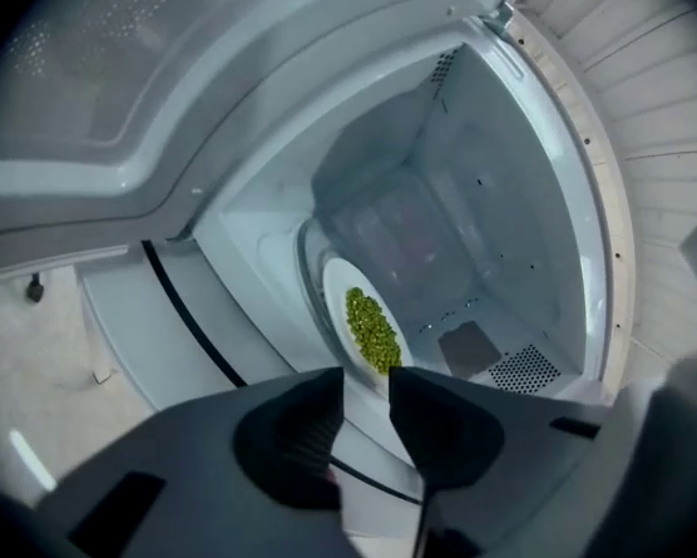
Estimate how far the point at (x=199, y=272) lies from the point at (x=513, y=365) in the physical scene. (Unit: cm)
31.7
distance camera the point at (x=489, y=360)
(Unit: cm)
19.4
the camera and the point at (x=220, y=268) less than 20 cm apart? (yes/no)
yes
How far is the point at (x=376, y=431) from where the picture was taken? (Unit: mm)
135
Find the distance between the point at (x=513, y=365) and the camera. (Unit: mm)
164
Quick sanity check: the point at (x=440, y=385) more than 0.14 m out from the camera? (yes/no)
no
